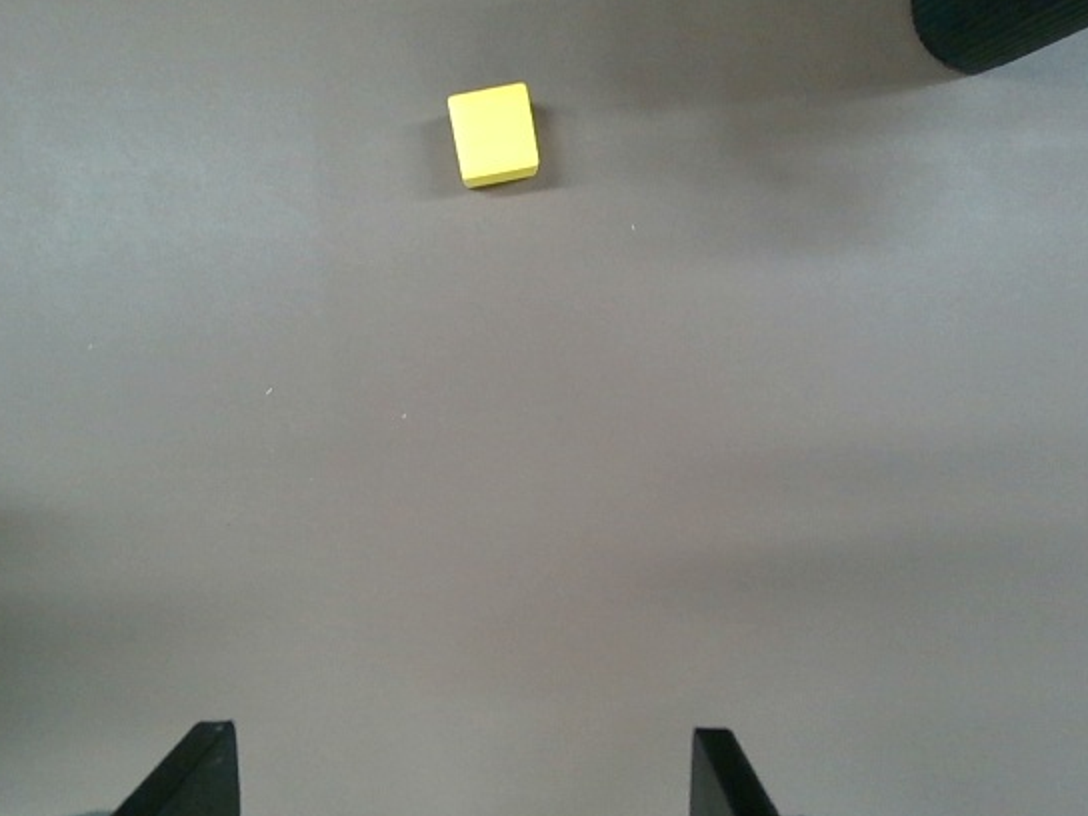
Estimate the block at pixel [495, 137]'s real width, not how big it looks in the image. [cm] 5.1
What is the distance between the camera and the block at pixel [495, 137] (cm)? 47.8
